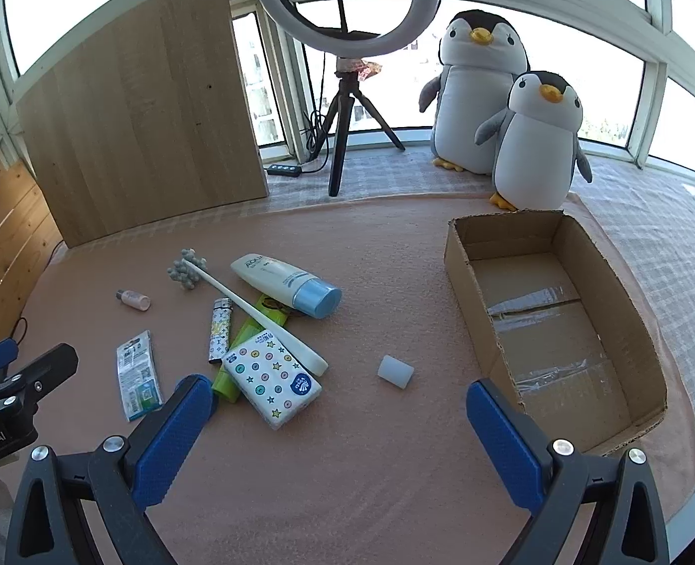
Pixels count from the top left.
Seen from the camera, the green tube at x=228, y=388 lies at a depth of 25.0 cm.
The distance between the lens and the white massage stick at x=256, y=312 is 29.9 cm.
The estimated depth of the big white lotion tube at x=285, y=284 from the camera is 30.3 cm.
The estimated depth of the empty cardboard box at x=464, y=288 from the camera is 27.6 cm.
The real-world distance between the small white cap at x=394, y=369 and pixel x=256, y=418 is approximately 13.3 cm.
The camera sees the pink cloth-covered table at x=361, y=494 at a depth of 20.1 cm.
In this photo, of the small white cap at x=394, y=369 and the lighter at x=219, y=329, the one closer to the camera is the small white cap.
